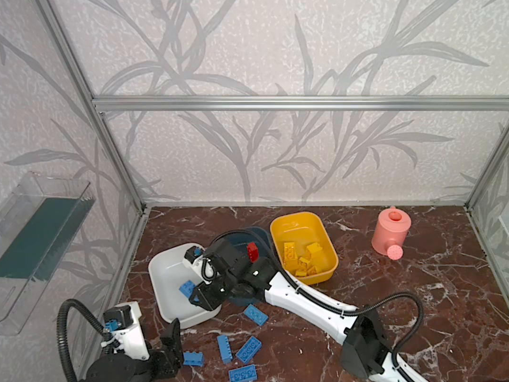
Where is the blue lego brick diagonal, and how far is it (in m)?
(251, 346), 0.886 m
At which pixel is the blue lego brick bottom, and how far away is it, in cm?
(244, 374), 84.5 cm
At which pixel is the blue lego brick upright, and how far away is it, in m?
(223, 339), 0.894 m
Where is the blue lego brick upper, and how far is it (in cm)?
(258, 314), 95.9 cm
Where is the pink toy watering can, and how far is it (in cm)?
(393, 223), 102.2 cm
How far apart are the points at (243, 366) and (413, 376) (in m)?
0.411
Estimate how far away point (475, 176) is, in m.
1.188
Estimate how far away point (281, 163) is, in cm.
114.6
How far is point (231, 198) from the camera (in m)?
1.263
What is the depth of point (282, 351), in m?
0.898
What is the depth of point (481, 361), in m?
0.883
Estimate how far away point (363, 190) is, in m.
1.240
